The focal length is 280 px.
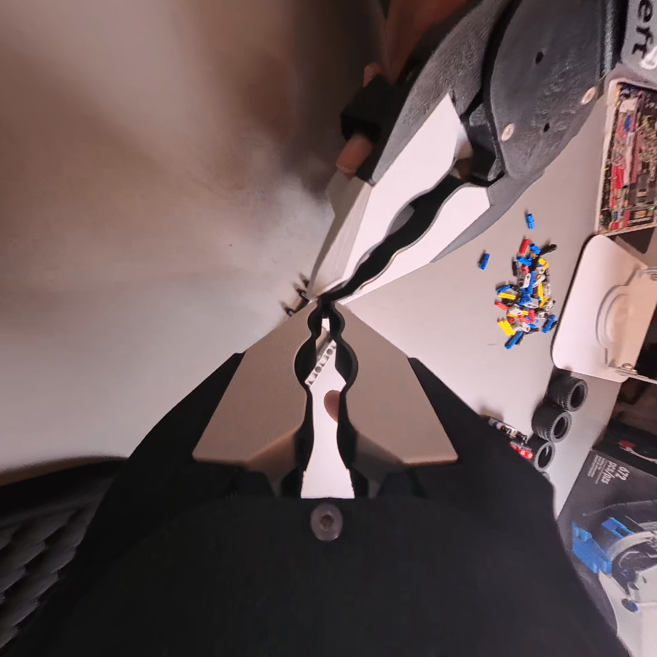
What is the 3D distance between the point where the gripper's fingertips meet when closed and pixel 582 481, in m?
0.531

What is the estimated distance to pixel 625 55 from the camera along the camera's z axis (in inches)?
4.26

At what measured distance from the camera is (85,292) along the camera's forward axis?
154 millimetres

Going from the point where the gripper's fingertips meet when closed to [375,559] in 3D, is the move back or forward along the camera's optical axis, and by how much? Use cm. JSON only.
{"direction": "back", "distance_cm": 10.8}

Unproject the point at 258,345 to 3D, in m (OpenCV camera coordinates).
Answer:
(-0.026, 0.006, 0.100)

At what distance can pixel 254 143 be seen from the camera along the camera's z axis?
175 millimetres

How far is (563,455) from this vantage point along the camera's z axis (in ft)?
1.310

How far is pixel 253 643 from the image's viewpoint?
37 mm

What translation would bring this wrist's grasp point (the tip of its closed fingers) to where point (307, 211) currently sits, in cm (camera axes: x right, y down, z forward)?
(-1.5, -6.9, 4.3)

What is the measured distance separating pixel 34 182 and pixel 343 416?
7.57 inches

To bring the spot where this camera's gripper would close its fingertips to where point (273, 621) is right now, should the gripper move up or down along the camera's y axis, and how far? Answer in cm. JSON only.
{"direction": "down", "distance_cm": 5.6}

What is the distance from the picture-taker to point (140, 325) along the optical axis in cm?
16.8

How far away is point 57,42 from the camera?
13.4cm

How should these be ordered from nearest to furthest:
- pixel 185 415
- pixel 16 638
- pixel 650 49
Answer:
pixel 185 415
pixel 650 49
pixel 16 638

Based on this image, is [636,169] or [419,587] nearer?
[419,587]

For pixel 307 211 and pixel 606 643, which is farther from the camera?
pixel 307 211

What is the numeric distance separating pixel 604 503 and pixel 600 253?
0.349 meters

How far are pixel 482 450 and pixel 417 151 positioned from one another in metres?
0.111

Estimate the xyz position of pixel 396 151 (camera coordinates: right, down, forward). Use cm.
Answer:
(2.7, -7.0, 10.9)

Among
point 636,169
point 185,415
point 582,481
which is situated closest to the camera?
point 185,415

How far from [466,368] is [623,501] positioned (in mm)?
339

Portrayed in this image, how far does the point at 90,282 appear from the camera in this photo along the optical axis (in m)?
0.155

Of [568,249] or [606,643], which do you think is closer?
[606,643]

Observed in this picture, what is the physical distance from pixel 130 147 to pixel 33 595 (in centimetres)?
25.2

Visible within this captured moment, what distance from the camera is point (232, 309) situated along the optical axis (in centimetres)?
18.7

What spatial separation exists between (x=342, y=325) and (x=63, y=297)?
15.7 cm

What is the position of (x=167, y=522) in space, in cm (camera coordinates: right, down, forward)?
(-3.1, 3.7, 5.3)
